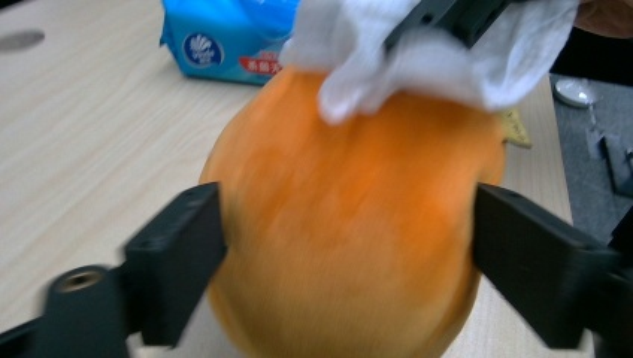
Which one is closer up, the spot at pixel <202, 100> or the spot at pixel <517, 270>? The spot at pixel <517, 270>
Is distance camera to the spot at pixel <509, 254> smaller than 4 cm? (yes/no) No
Which sits further from the lens, the spot at pixel <202, 158> or the spot at pixel <585, 308>? The spot at pixel <202, 158>
Range to the spot at pixel <590, 187>? 105.3 cm
Depth estimate for the spot at pixel <273, 261>, please. 8.0 cm
Distance from the spot at pixel <585, 308> to the spot at pixel <273, 261>? 6.6 cm
If you stretched a string from the spot at pixel <590, 187> straight to the spot at pixel <202, 158>, how long would it be? 128.2 cm
